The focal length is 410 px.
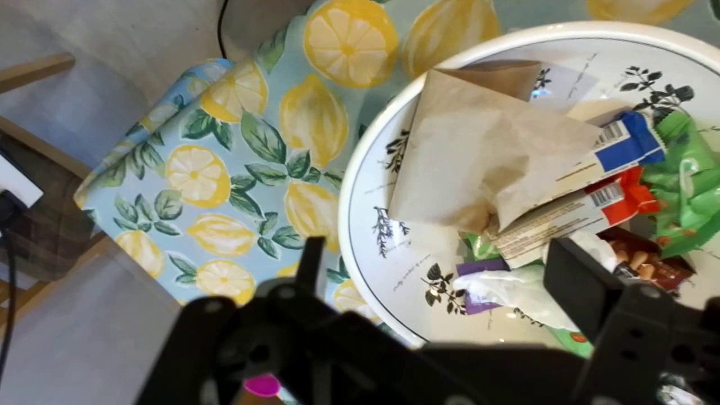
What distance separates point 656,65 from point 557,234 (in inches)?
5.73

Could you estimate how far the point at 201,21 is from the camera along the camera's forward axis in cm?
118.9

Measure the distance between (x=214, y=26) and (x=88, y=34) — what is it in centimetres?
42.4

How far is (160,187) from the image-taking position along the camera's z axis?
46.1 cm

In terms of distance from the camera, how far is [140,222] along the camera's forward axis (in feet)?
1.62

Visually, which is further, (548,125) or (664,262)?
(664,262)

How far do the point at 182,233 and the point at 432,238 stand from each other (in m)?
0.29

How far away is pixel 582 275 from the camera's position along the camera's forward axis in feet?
0.44

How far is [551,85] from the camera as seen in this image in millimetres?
311

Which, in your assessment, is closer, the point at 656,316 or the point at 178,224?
the point at 656,316

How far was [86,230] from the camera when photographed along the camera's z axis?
3.313 ft

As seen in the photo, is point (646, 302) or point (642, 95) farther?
point (642, 95)

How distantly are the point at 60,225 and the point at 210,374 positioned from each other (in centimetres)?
110.1

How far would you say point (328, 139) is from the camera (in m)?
0.39

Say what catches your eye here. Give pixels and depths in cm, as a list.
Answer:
- crumpled white tissue [517, 289]: 38.1 cm
- white plate [394, 298]: 41.1 cm
- purple wrapper [477, 303]: 42.3 cm
- white-and-red packet [552, 219]: 34.8 cm
- blue-ended packet [632, 140]: 31.0 cm

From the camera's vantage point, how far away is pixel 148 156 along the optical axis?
0.45m

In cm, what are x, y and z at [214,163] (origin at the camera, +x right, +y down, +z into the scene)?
(-15.4, -4.2, 43.0)

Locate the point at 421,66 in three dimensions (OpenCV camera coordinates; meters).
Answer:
(0.050, -0.113, 0.342)
